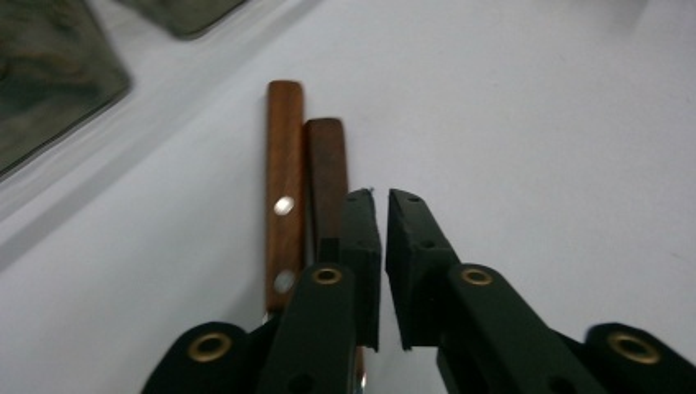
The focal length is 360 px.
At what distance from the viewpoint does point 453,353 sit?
6.8 cm

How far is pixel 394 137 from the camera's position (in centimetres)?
16.0

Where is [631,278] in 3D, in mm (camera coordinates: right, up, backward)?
(111, -32, -139)

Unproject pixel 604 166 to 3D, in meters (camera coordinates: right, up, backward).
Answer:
(0.118, 0.014, -0.162)

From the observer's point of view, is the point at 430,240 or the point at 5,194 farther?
the point at 5,194

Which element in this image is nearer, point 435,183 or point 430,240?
point 430,240

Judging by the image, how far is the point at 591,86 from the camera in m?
0.185

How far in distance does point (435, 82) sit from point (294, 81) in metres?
0.070

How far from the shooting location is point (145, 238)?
0.130m

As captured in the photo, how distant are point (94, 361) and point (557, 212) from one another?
178 millimetres

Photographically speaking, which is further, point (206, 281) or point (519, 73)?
point (519, 73)

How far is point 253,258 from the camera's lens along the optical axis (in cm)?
13.0

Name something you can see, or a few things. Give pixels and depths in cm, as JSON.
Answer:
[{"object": "darker handle", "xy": [327, 176], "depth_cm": 13.8}]

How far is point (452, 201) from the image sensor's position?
5.82 inches

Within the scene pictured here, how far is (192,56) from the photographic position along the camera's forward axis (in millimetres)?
172

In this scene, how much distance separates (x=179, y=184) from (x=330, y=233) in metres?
0.068

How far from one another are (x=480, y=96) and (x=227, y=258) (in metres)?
0.139

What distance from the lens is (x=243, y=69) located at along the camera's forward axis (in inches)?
6.72
